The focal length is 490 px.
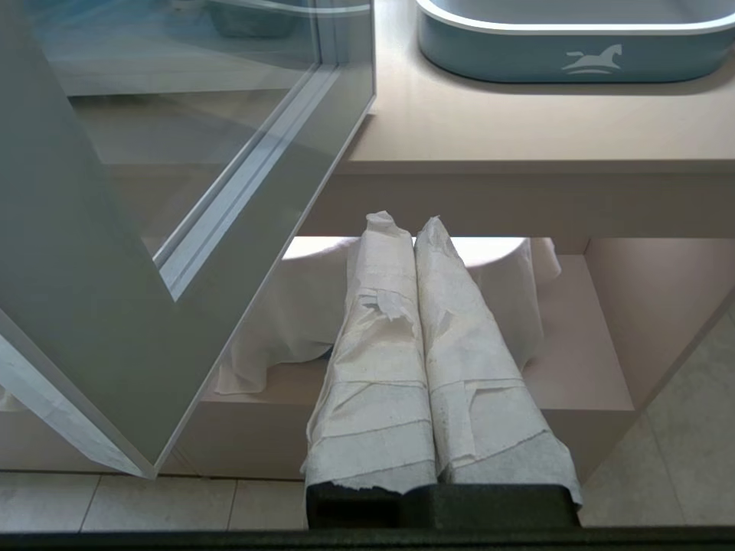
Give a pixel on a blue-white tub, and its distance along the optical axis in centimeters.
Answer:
[586,38], 47.8 centimeters

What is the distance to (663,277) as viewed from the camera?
71.6 cm

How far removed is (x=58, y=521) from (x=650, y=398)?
48.48 inches

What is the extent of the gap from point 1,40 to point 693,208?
0.537 metres

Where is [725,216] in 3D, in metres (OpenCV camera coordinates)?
(0.354, -0.059, 0.488)

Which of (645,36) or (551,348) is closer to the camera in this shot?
(645,36)

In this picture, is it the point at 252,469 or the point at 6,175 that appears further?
the point at 252,469

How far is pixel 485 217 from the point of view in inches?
19.35

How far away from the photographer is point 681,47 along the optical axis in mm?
480

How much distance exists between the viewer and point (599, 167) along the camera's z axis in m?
0.438

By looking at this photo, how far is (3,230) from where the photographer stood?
0.487 ft

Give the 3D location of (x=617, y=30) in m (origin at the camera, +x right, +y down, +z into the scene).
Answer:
(0.238, -0.233, 0.470)

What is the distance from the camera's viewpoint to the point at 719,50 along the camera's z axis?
1.628 feet

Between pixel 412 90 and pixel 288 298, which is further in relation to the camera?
pixel 288 298

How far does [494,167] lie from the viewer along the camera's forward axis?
0.441m

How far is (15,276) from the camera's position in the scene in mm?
154

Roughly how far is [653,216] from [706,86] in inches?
5.95

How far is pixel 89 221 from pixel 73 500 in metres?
1.234
